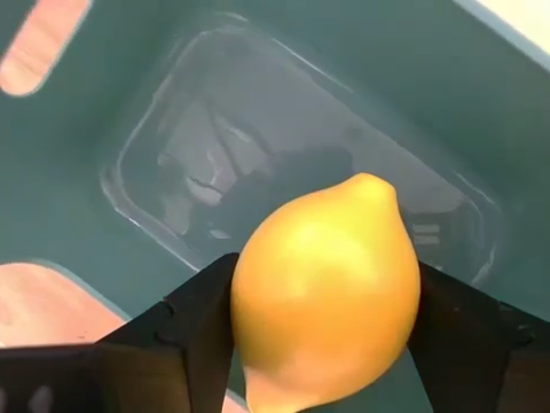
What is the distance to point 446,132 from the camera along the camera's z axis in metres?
0.121

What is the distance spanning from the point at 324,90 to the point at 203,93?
0.041 metres

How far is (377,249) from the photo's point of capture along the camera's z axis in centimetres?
8.0

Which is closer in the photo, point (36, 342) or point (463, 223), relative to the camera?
point (463, 223)

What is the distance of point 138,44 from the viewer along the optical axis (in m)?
0.129

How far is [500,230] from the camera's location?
0.405 feet

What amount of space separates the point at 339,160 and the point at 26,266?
0.123 m

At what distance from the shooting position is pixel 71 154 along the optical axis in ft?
0.436

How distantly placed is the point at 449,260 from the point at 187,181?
0.096m

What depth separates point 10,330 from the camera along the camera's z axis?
0.145 m

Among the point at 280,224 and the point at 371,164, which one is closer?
the point at 280,224

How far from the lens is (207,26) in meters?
0.128

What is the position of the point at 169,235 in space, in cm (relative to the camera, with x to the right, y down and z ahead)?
(-3.8, 1.1, 13.5)

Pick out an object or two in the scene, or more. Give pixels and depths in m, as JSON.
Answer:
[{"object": "lemon", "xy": [323, 288], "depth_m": 0.078}]

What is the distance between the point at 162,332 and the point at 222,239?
69 mm

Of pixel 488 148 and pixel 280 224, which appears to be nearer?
pixel 280 224

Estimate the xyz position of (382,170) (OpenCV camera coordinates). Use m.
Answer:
(0.037, -0.012, 0.126)

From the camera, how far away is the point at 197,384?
68 mm
